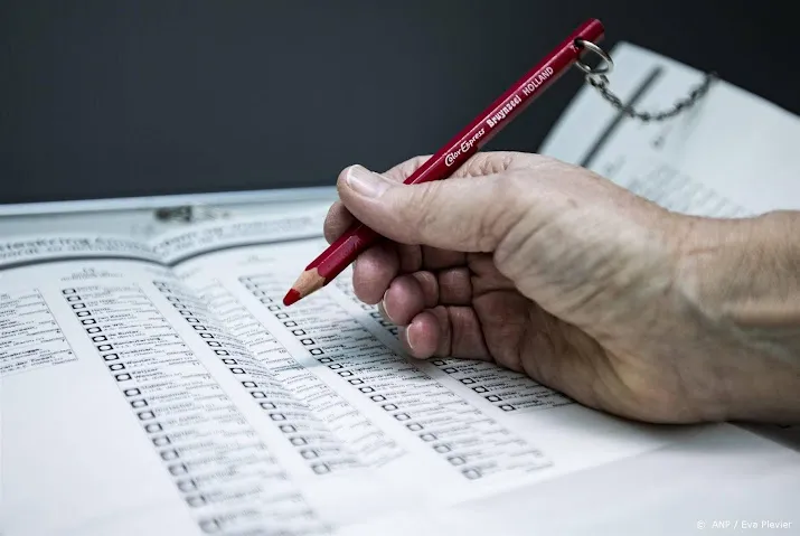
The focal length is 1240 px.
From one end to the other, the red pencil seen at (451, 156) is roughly 15 cm.
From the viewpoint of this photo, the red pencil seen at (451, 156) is 43 cm away.
